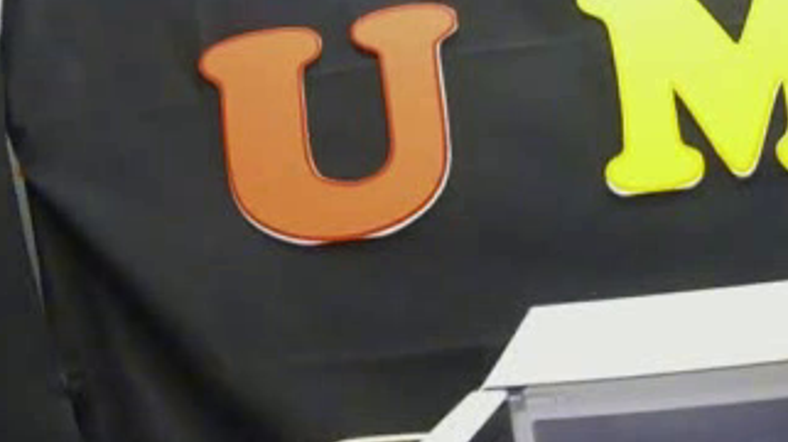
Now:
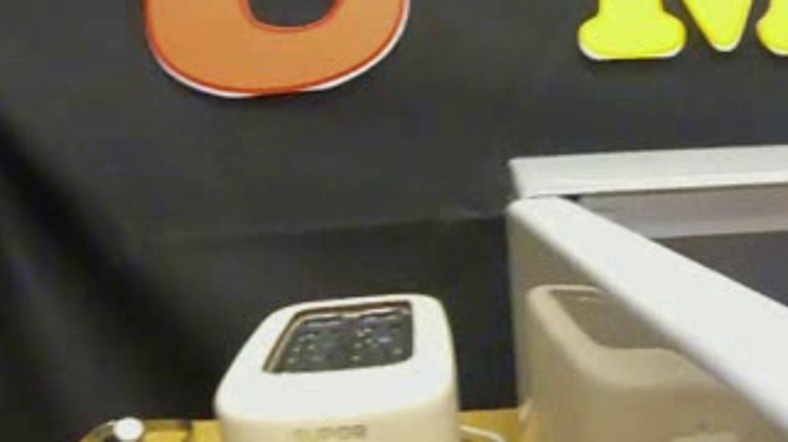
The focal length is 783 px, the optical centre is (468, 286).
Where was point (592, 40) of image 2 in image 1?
[619, 177]
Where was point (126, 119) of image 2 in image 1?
[219, 261]
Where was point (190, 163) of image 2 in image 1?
[276, 300]
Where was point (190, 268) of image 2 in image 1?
[282, 389]
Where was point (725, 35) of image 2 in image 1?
[744, 161]
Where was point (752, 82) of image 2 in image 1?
[775, 202]
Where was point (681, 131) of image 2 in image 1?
[705, 259]
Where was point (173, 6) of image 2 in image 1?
[248, 163]
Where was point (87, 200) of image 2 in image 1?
[191, 330]
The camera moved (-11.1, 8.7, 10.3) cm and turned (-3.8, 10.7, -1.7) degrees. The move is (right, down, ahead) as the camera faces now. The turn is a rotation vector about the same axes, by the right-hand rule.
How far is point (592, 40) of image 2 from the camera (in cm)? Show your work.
In image 1: (619, 177)
Lens distortion: too large to triangulate
Estimated depth ≈ 74.2 cm
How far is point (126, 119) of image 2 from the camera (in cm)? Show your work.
In image 1: (219, 261)
Lens distortion: too large to triangulate
Estimated depth ≈ 69.5 cm
